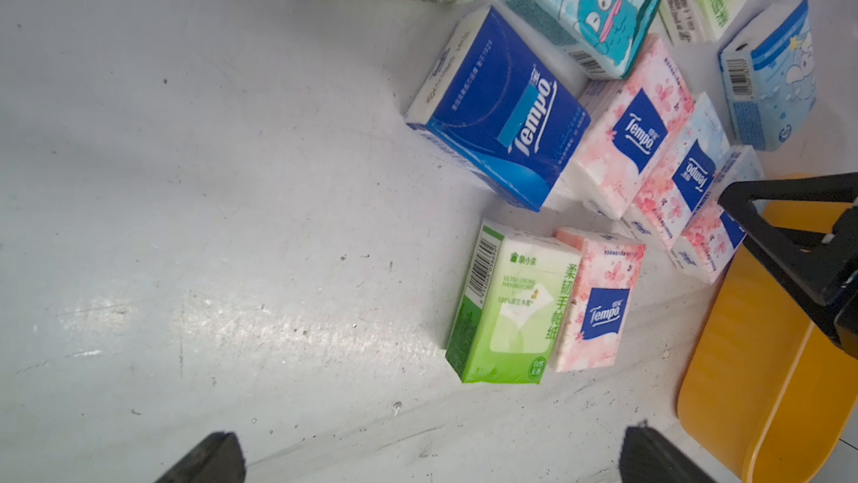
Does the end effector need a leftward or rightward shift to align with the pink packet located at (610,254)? right
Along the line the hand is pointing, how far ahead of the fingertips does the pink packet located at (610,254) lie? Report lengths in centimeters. 12.3
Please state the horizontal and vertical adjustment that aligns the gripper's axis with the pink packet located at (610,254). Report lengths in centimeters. right: 10.6; down: 2.8
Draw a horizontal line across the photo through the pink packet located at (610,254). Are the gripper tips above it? no
